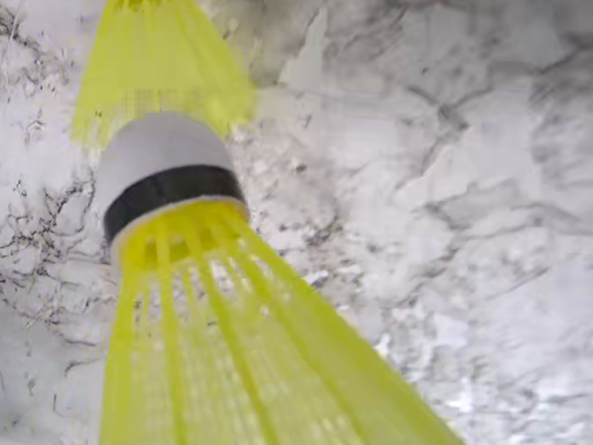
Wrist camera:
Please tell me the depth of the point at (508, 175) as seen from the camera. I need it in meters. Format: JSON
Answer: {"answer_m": 0.211}
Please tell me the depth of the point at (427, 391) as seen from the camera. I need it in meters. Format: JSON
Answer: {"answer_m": 0.229}
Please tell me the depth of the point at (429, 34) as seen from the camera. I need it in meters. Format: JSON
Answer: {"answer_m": 0.210}
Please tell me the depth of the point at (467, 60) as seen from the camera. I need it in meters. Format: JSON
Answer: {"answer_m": 0.209}
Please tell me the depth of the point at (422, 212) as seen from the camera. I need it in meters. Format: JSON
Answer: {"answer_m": 0.220}
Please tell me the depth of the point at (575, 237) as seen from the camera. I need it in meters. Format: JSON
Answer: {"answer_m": 0.209}
